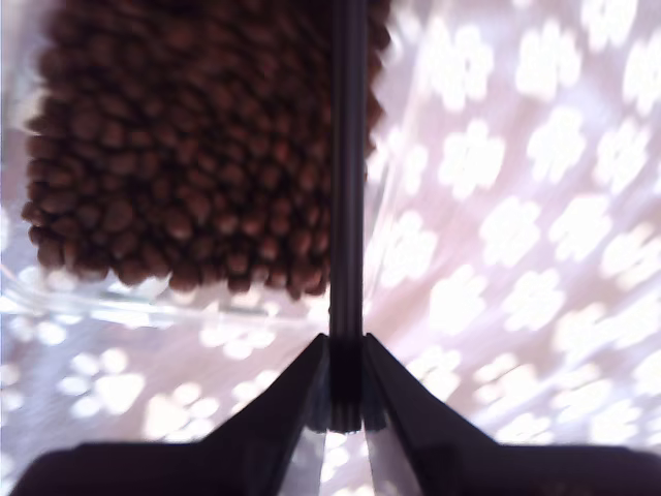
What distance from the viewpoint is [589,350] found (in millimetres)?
264

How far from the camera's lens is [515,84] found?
0.22m

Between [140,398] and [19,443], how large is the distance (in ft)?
0.17

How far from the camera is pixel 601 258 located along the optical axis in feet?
0.82

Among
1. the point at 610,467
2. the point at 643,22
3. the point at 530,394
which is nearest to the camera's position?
the point at 610,467

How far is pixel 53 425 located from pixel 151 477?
18.7cm

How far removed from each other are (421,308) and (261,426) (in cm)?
16.0

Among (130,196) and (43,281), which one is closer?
(130,196)

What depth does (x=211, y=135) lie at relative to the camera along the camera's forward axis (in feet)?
0.50

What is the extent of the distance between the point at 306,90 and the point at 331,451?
0.18m

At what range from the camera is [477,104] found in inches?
8.44

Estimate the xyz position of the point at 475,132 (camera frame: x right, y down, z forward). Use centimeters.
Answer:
(6.4, -5.4, 21.7)

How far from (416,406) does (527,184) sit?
17.2 cm

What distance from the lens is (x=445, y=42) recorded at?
204 mm

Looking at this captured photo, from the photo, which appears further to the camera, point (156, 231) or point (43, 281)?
point (43, 281)

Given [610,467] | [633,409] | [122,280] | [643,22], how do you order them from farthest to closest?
1. [633,409]
2. [643,22]
3. [122,280]
4. [610,467]

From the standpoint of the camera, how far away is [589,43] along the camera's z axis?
0.725 ft

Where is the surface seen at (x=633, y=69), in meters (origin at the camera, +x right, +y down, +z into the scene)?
(0.145, -0.089, 0.230)

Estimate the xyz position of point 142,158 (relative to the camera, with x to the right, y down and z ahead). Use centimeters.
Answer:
(-6.0, -2.8, 14.5)

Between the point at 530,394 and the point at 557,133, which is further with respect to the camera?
the point at 530,394

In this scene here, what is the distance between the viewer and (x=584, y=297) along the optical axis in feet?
0.83

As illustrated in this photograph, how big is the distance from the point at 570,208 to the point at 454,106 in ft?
0.27

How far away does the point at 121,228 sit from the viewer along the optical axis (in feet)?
0.47
